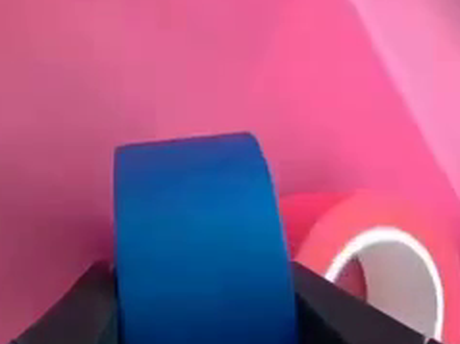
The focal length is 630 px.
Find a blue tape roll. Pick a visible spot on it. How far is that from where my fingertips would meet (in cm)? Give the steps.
Where the fingertips would meet: at (214, 297), depth ≈ 10.9 cm
Blue tape roll: at (204, 279), depth ≈ 9.0 cm
Ahead = object depth − fingertip depth = 9.0 − 10.9 = -1.9 cm
Right of the fingertips ≈ -0.3 cm
Down from the fingertips ≈ -0.6 cm
Straight-line distance = √(ahead² + right² + down²) = √((-1.9)² + (-0.3)² + (-0.6)²) = 2.0 cm
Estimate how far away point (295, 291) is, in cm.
9.6
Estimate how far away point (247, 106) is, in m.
0.165
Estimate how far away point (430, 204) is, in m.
0.193
